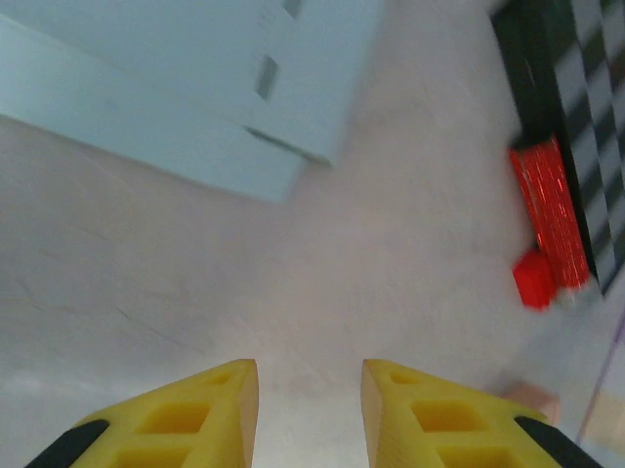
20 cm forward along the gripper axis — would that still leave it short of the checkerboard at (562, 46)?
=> Yes.
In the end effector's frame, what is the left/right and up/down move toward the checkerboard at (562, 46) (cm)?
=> Right 20.7 cm and up 7.5 cm.
